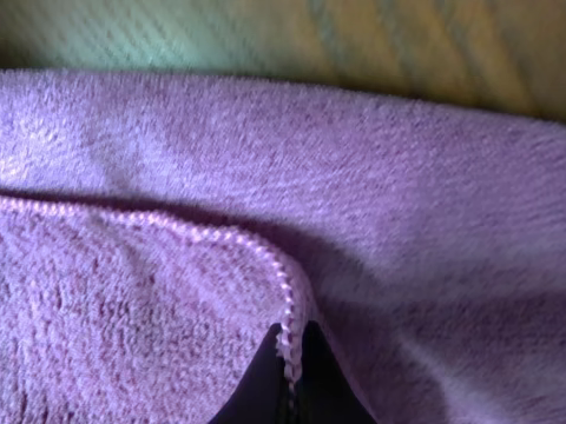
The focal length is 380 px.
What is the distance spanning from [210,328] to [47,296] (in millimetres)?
57

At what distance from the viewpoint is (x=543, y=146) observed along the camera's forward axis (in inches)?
3.48

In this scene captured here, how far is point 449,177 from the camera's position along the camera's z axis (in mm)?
93

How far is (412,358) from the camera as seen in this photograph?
0.11m

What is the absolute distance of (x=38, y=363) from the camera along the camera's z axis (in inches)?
5.28

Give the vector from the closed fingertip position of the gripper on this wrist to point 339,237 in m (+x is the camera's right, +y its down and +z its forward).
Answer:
(0.013, -0.028, 0.006)

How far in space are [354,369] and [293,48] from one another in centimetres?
9.1

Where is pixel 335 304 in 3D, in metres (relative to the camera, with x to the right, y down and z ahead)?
(0.015, 0.026, 0.107)

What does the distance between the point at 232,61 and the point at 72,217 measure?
0.07 metres

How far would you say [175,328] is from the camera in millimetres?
121

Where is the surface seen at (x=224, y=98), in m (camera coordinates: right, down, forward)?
(-0.015, -0.030, 0.101)

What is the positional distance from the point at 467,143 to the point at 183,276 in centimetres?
8.5

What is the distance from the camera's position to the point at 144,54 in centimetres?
10.3

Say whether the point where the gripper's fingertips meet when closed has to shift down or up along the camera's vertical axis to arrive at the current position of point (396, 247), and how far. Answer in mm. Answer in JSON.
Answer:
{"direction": "up", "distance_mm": 25}

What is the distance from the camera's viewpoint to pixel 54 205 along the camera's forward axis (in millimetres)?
114

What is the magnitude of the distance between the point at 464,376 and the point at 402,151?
0.07 metres

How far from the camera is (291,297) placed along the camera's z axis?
0.308ft

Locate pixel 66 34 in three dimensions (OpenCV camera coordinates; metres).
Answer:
(-0.059, -0.049, 0.105)

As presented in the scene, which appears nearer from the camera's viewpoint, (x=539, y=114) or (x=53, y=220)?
(x=539, y=114)

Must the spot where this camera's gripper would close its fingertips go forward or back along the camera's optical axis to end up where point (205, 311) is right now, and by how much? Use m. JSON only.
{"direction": "forward", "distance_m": 0.021}

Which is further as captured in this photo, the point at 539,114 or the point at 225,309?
the point at 225,309

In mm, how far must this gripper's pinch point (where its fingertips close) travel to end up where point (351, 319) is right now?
22

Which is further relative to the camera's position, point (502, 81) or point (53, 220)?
point (53, 220)

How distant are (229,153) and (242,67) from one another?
0.075 ft

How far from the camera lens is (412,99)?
96 mm
